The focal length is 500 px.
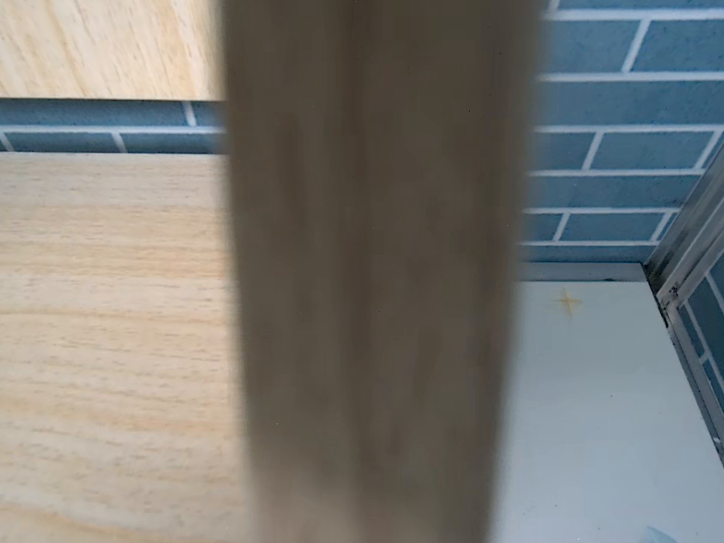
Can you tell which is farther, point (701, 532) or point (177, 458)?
point (701, 532)

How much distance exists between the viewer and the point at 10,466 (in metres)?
0.12

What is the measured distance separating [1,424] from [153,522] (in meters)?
0.05

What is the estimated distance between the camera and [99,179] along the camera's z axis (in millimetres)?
179

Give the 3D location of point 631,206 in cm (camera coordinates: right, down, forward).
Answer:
(24.5, -5.6, 46.6)

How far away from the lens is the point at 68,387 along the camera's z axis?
13.2 centimetres

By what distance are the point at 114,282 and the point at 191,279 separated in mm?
23

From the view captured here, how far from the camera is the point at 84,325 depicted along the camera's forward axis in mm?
143

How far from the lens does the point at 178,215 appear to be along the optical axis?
16.8cm

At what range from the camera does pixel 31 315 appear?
14.5 cm

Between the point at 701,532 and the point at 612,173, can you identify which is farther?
the point at 612,173

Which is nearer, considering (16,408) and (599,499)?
(16,408)

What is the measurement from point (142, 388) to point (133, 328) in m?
0.02

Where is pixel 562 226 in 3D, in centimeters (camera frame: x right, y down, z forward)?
(18.9, -4.0, 48.3)

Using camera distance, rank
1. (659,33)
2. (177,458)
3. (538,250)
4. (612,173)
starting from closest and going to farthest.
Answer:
(177,458) < (659,33) < (612,173) < (538,250)

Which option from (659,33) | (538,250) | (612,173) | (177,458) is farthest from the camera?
(538,250)

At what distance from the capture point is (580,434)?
15.77 inches

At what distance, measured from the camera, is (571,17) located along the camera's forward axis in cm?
33.3

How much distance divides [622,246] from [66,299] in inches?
19.66

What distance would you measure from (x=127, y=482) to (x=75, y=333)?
4.6 cm

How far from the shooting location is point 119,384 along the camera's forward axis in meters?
0.13

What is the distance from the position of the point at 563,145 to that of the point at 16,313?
39.1 centimetres

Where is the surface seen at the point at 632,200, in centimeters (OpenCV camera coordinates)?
(24.3, -6.0, 46.1)
